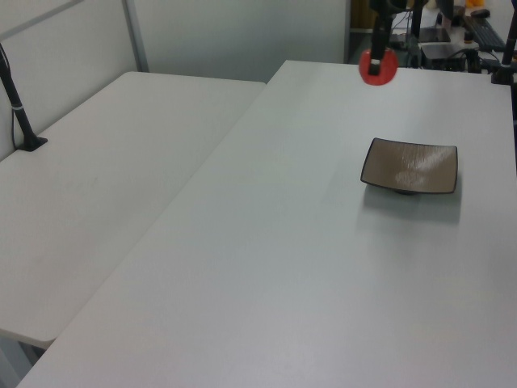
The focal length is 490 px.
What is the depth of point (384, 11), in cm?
93.3
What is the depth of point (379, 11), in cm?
93.7
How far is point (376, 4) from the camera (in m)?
0.935
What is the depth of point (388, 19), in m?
0.941
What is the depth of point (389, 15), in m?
0.936
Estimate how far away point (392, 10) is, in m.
0.929
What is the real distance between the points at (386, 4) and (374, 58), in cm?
10.4
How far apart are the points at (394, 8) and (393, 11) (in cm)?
0.6
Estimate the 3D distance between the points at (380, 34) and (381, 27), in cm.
1.5
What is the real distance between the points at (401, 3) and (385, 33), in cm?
6.3
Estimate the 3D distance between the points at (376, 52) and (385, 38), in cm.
3.5
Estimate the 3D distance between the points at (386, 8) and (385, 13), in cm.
0.9
